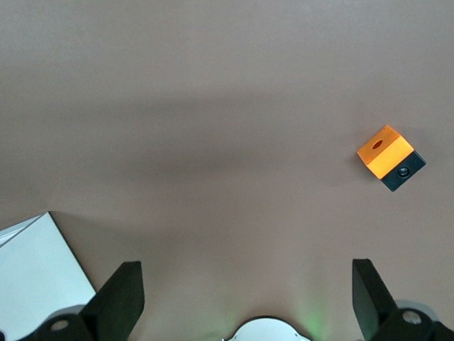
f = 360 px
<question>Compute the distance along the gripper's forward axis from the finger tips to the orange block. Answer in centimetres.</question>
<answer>That'd be 39.0 centimeters.</answer>
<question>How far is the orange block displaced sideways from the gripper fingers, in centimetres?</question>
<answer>Looks like 19.3 centimeters to the right.</answer>
